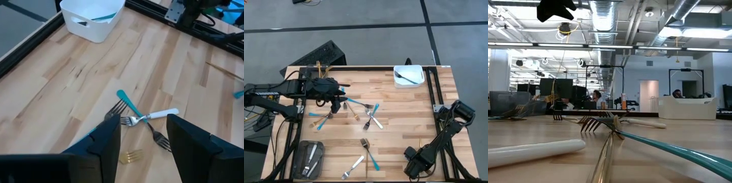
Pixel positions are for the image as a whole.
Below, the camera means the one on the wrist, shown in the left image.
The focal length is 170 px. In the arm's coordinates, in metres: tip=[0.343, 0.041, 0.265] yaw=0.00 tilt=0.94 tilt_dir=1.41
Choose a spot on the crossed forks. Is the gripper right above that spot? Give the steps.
Crossed forks: at (140, 118)
Where the gripper would land: (107, 174)
Error right in the picture ~ 0.070 m
Error up in the picture ~ 0.123 m
Picture right, in the arm's axes = (cos(yaw), sin(yaw)) = (cos(0.00), sin(0.00)) = (1.000, 0.000)
Picture up, in the arm's axes = (-sin(yaw), cos(yaw)) = (0.000, 1.000)
Move = error right * picture right + error up * picture up = 0.070 * (1.000, 0.000) + 0.123 * (0.000, 1.000) = (0.070, 0.123) m
Target = tip + move = (0.343, 0.041) + (0.070, 0.123) = (0.413, 0.164) m
Length of the move = sqrt(0.070**2 + 0.123**2) = 0.142 m
Lined up (within 0.02 m)? 0.142 >= 0.02, so no
